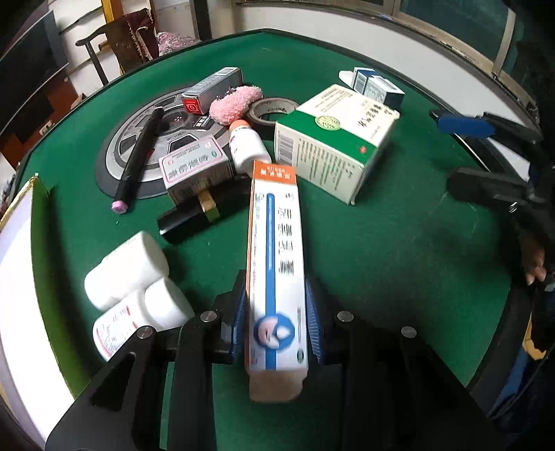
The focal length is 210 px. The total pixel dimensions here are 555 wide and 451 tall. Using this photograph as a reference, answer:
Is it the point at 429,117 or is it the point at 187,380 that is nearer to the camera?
the point at 187,380

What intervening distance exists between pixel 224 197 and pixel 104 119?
337mm

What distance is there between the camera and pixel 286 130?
13.5 cm

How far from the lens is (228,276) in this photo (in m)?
0.135

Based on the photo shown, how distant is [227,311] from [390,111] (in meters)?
0.193

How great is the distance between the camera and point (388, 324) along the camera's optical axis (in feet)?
0.376

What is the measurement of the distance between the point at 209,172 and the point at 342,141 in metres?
0.090

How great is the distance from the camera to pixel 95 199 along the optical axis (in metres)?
0.170

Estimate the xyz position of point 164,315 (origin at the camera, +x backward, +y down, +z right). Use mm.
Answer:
(-93, 46, -57)

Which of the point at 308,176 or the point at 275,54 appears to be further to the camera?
the point at 275,54

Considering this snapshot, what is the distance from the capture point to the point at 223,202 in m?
0.142

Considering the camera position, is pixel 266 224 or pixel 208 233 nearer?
pixel 266 224

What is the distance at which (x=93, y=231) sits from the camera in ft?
0.498

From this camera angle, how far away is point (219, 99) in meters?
0.193

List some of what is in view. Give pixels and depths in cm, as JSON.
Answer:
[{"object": "orange cap", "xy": [238, 123], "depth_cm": 17.0}, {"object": "big green-and-white box", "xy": [333, 149], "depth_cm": 12.4}, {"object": "black marker", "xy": [139, 160], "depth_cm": 17.5}]

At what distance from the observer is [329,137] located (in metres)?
0.129

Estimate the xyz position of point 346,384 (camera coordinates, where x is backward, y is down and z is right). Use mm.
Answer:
(-47, 46, 21)

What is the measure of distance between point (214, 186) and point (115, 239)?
0.340 ft
